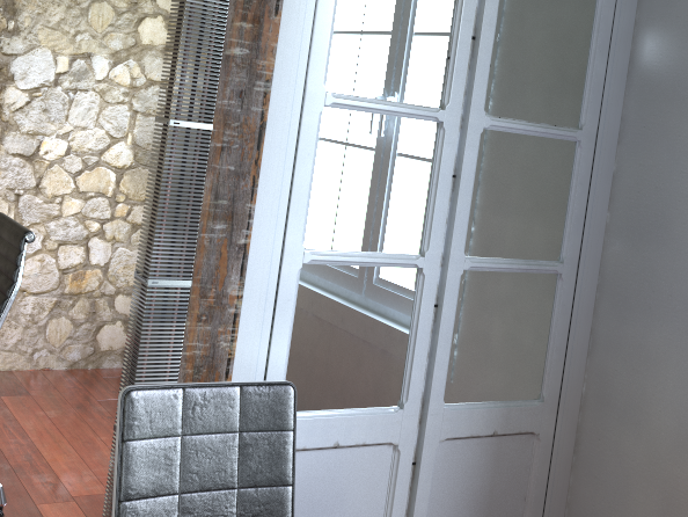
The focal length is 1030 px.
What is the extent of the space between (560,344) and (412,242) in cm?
69

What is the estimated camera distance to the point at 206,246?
2.65 m

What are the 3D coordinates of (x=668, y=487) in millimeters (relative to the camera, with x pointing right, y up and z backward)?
(973, -680, -3126)

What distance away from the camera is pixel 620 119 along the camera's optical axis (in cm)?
330

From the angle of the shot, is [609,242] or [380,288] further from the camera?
[609,242]

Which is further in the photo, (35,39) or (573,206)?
(35,39)

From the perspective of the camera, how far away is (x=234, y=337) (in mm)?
2742

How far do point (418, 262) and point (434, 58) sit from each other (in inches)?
23.4

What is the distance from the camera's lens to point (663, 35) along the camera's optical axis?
3162 mm

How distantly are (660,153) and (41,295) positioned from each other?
11.5 feet

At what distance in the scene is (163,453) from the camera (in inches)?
91.8

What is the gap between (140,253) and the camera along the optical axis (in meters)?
2.64

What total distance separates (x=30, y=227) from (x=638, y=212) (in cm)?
333

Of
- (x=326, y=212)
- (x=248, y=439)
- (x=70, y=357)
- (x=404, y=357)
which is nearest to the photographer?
(x=248, y=439)

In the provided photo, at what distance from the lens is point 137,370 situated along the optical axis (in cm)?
261

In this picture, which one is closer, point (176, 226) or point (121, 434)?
point (121, 434)

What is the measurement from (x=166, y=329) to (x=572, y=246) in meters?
1.37

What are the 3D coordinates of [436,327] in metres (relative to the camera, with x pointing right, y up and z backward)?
(0.28, -0.20, -3.10)

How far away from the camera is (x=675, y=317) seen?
3.11 meters

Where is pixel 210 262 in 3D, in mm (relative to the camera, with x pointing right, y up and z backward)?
(-341, -8, -2662)

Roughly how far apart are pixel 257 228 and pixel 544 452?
1318 millimetres

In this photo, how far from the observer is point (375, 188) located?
2.90 metres

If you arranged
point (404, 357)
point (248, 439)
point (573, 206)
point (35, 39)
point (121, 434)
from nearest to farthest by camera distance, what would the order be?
point (121, 434), point (248, 439), point (404, 357), point (573, 206), point (35, 39)
